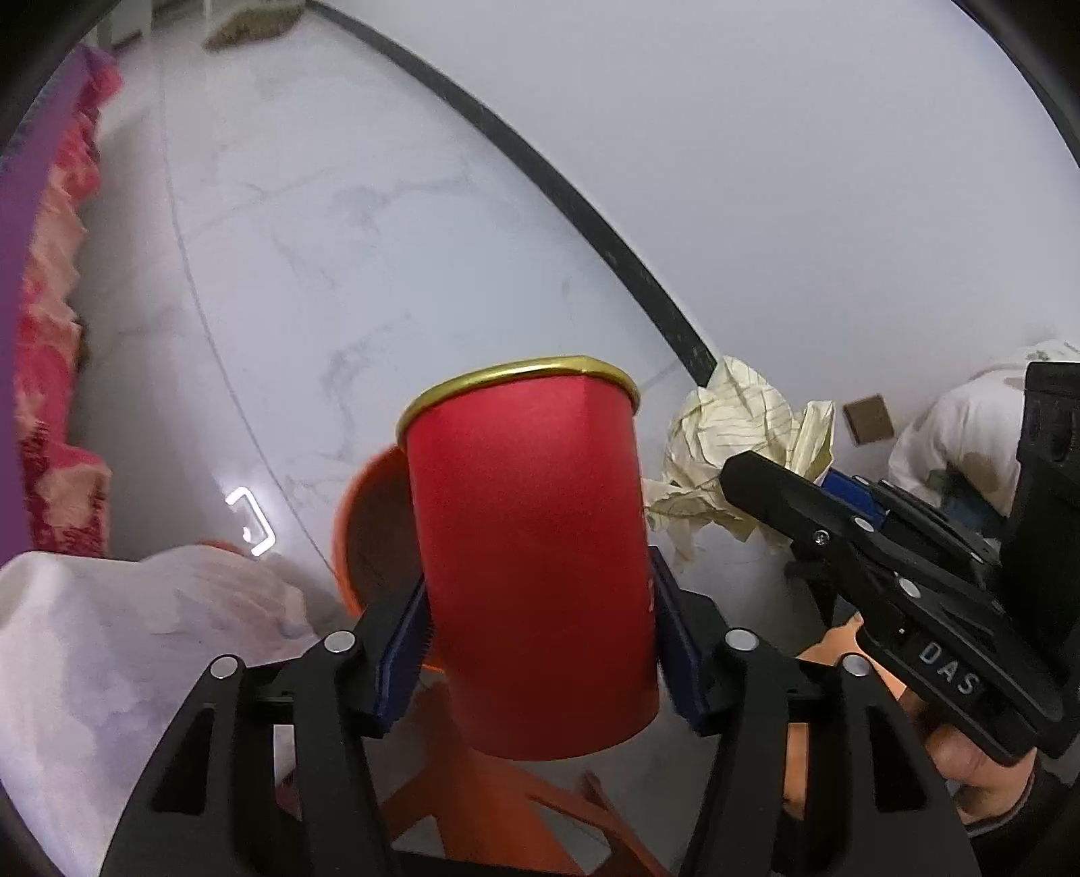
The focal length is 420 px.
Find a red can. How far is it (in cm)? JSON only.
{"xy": [523, 455], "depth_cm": 8.5}
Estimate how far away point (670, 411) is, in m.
0.81
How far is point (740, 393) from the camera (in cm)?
14.8
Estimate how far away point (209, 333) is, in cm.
49.8
